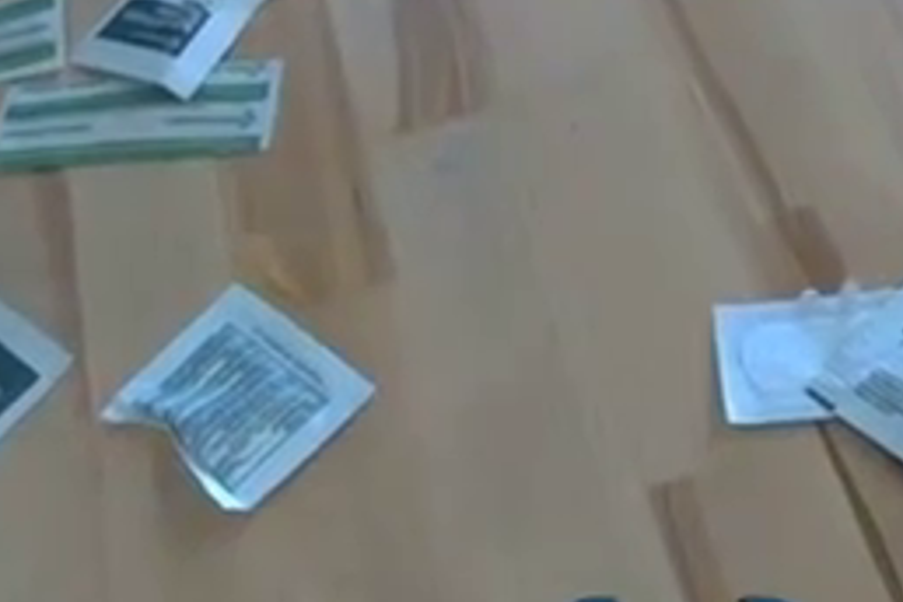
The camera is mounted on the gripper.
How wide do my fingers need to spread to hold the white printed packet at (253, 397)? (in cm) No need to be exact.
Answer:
About 4cm, judging by the image.
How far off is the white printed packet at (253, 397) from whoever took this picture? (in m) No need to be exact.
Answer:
The depth is 0.29m.
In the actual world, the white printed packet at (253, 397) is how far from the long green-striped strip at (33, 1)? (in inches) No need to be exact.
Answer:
My estimate is 7in.
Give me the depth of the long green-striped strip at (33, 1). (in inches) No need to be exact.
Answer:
It's about 14in away.
